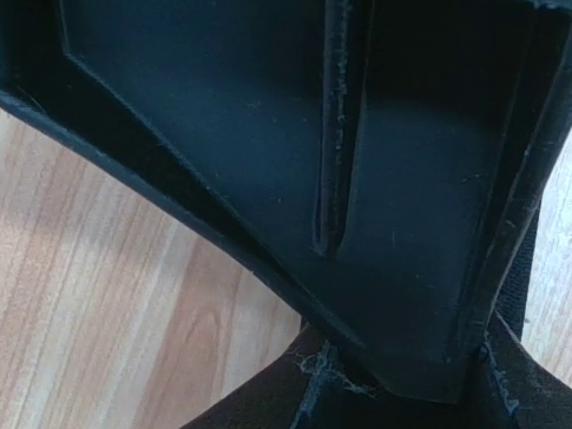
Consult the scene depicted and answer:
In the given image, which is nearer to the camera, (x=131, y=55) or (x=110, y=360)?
(x=131, y=55)

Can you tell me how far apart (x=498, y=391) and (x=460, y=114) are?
0.122 feet

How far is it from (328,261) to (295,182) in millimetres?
13

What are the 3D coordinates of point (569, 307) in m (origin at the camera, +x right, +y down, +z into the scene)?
(0.059, 0.019, 0.152)

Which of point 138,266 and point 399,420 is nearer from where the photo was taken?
point 399,420

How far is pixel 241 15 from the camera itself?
83 mm

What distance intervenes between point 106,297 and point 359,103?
0.104 metres

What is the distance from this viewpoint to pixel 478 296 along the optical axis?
0.322 feet

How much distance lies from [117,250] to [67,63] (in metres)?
0.087

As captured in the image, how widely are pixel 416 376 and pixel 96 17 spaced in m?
0.066

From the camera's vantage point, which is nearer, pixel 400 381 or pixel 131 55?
pixel 131 55

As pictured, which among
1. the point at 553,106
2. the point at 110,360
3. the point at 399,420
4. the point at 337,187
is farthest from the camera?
the point at 110,360

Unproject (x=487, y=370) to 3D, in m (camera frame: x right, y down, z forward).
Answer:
(0.028, 0.022, 0.105)

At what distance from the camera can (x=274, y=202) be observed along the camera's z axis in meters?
0.098

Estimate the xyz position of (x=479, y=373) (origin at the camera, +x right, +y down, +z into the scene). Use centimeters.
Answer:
(2.8, 2.3, 10.9)

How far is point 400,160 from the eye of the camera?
0.290 feet

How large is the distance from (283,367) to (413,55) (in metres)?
0.050

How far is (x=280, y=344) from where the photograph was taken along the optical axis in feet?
0.539

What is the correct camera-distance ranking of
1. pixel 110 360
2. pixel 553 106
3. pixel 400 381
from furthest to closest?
pixel 110 360, pixel 400 381, pixel 553 106

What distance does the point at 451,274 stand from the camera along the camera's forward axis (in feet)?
0.322

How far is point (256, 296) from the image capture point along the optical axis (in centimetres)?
16.6

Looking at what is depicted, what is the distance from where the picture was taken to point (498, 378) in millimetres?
100

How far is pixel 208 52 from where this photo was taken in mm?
87
